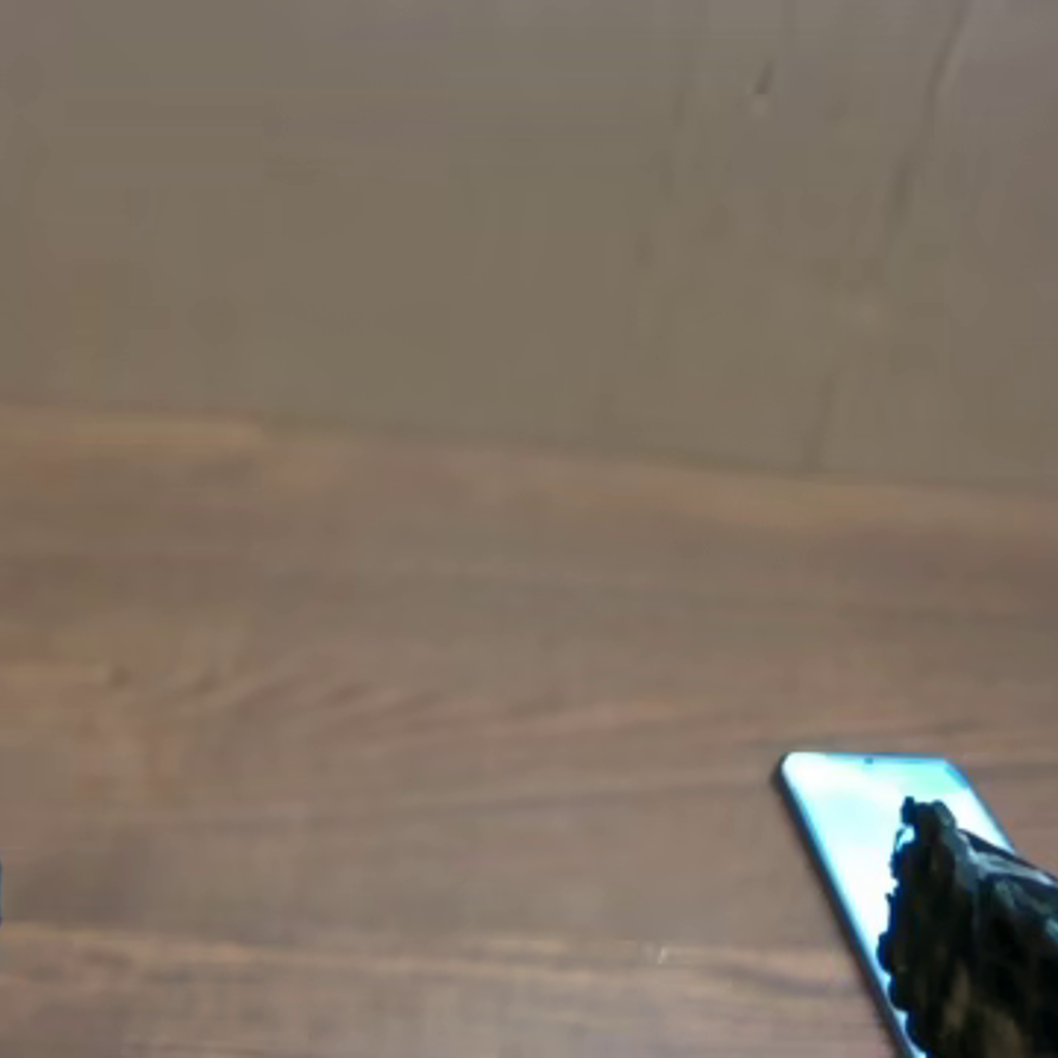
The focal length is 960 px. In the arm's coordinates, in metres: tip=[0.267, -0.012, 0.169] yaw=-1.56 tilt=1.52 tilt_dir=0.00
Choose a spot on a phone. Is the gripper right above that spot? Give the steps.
Phone: at (844, 789)
Spot straight below the gripper: below the picture
Error right in the picture ≈ 0.178 m
Error up in the picture ≈ 0.206 m
Picture right, in the arm's axes = (cos(yaw), sin(yaw)) = (cos(-1.56), sin(-1.56)) = (0.011, -1.000)
Picture up, in the arm's axes = (-sin(yaw), cos(yaw)) = (1.000, 0.011)
Move = error right · picture right + error up · picture up = 0.178 · (0.011, -1.000) + 0.206 · (1.000, 0.011) = (0.208, -0.176) m
Goal = tip + move = (0.267, -0.012) + (0.208, -0.176) = (0.475, -0.188) m
Length of the move = √(0.208² + (-0.176)²) = 0.272 m
Lined up (within 0.02 m)? 0.272 ≥ 0.02, so no
